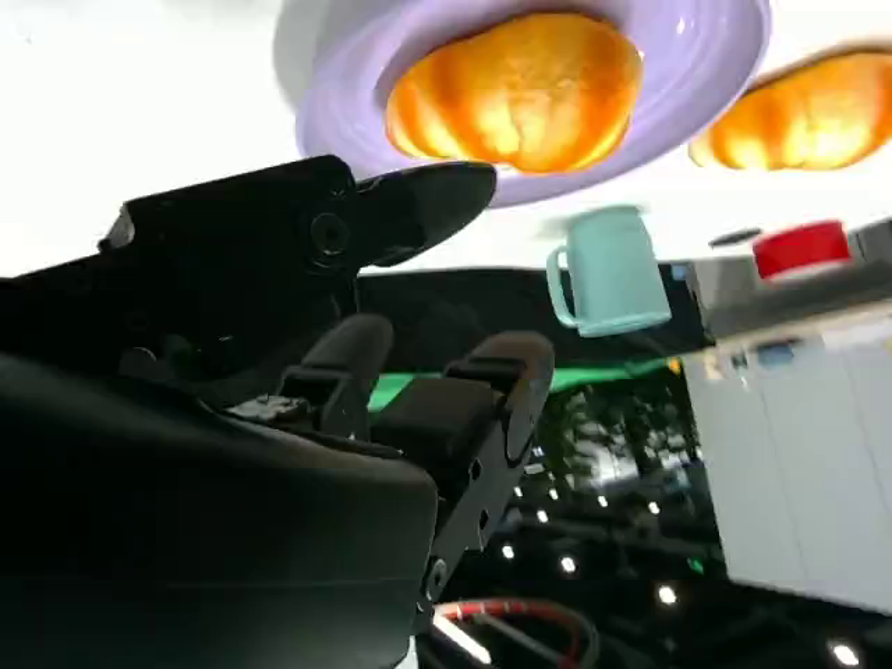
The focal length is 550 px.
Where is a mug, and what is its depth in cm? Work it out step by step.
Pixel: (606, 271)
Opposite edges: (548, 287), (655, 260)
Size in the image = sqrt((655 - 548)^2 + (287 - 260)^2) = 110 px
True size: about 9.3 cm
Depth = focal length * true size / size in the image = 550 * 9.3 / 110 = 46.5 cm
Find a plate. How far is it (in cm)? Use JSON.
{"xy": [696, 43], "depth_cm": 22.5}
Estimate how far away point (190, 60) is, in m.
0.199
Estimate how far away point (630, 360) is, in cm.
103.8
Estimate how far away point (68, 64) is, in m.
0.192
